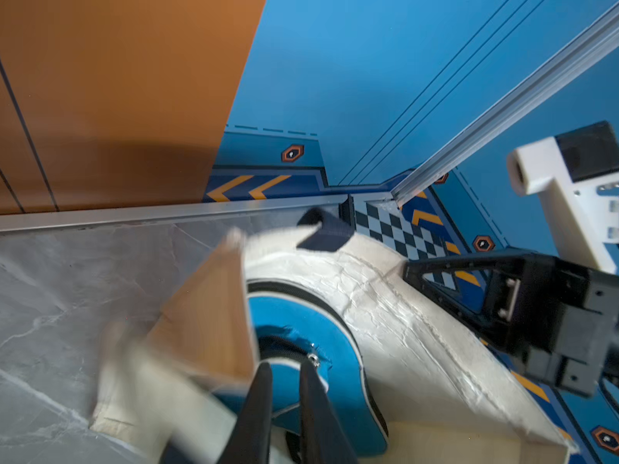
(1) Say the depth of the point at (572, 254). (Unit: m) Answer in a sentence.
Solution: Measured from the camera, the point at (572, 254) is 0.190 m away.
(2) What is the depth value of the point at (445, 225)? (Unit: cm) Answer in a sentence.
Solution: The range from the camera to the point at (445, 225) is 75.3 cm.
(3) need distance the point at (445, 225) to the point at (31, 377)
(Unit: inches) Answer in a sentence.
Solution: The distance of the point at (445, 225) from the point at (31, 377) is about 33.4 in.
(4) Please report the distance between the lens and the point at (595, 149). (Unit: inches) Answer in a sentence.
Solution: The range from the camera to the point at (595, 149) is 7.0 in.
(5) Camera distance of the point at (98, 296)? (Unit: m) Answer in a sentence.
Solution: The estimated depth of the point at (98, 296) from the camera is 0.309 m.
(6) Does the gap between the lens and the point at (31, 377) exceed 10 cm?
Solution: yes
